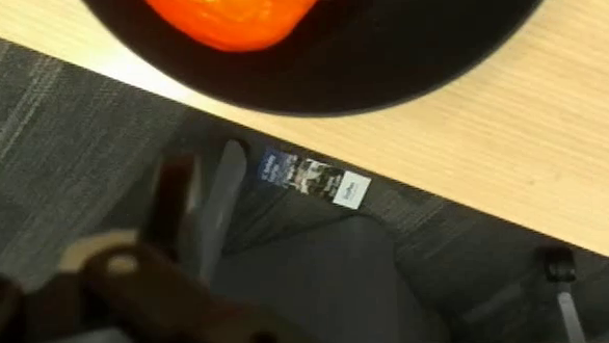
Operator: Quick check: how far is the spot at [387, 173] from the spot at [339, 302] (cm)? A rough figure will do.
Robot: ~96 cm
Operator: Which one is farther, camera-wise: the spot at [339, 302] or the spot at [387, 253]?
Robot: The spot at [387, 253]
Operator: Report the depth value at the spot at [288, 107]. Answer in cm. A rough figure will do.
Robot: ~27 cm
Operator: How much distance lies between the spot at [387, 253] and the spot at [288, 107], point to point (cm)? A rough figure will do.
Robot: ~127 cm
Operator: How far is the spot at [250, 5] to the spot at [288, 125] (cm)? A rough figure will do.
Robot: ~12 cm
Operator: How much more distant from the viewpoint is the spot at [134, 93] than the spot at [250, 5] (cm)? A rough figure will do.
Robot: ~120 cm
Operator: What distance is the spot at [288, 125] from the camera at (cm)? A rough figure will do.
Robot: ~36 cm
